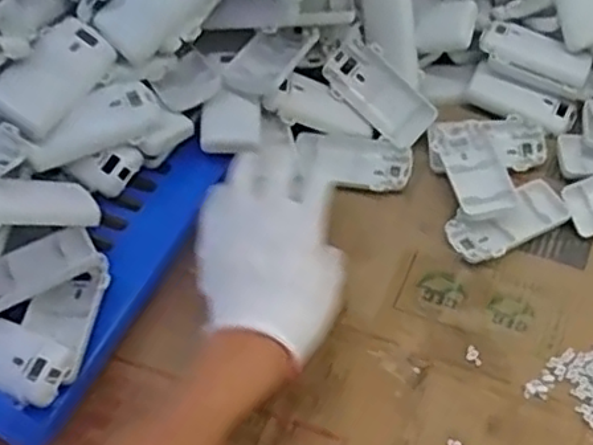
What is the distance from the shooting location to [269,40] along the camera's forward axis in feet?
2.038

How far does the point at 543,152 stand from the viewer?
59.3cm

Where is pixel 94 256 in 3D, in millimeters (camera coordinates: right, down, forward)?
(-131, 25, 525)

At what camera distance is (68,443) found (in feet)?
1.692

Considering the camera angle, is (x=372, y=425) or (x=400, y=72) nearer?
(x=372, y=425)

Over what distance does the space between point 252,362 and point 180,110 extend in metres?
0.221

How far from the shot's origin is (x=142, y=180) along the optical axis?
58.7cm

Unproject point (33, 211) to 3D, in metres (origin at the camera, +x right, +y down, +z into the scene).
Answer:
(-0.168, -0.004, 0.527)

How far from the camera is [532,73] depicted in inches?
23.92

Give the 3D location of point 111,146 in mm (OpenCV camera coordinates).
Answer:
(-126, -51, 566)

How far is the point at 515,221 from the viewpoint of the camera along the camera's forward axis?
0.551 metres

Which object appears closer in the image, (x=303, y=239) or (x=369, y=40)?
(x=303, y=239)

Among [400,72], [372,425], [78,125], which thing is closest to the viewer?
[372,425]

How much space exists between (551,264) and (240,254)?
0.232 meters

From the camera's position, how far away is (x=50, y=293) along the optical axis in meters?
0.527

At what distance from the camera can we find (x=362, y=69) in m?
0.628

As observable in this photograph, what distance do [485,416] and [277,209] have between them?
0.201 metres

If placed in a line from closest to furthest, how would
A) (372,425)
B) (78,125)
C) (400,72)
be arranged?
(372,425) < (78,125) < (400,72)

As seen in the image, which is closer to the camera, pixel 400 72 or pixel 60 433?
pixel 60 433

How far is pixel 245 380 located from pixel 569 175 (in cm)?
30.3

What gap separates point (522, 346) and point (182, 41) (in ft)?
1.101

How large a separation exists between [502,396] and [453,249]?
120 mm

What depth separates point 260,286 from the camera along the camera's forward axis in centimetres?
48.7
